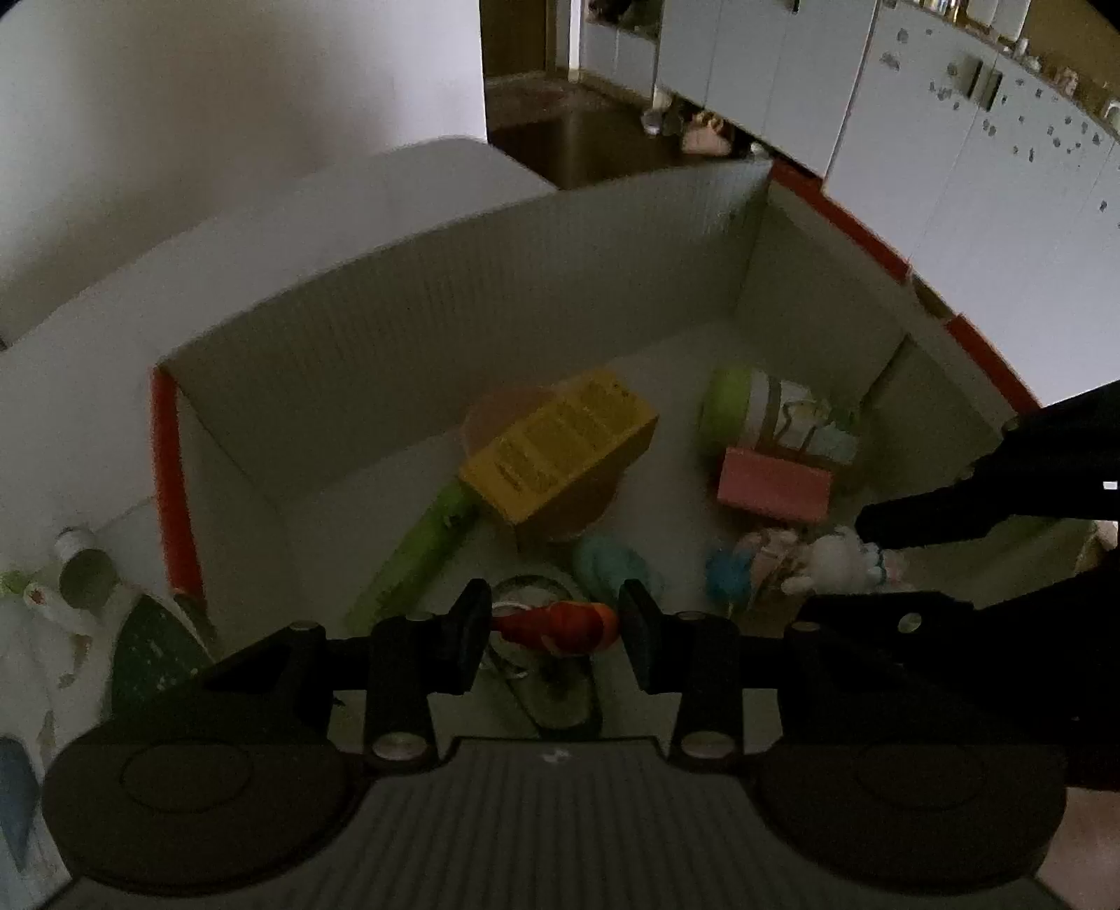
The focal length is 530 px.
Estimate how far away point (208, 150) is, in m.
0.732
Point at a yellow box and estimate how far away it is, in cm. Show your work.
Location: (585, 437)
Edges: (533, 413), (588, 485)
Apparent span = sqrt((588 - 533)^2 + (485 - 413)^2) = 91 px
True span: about 3.2 cm
Distance from the camera = focal length * true span / apparent span = 530 * 3.2 / 91 = 18.6 cm
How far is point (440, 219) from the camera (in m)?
0.349
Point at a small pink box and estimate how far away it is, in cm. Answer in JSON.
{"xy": [775, 488], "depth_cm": 20.2}
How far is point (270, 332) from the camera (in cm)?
15.6
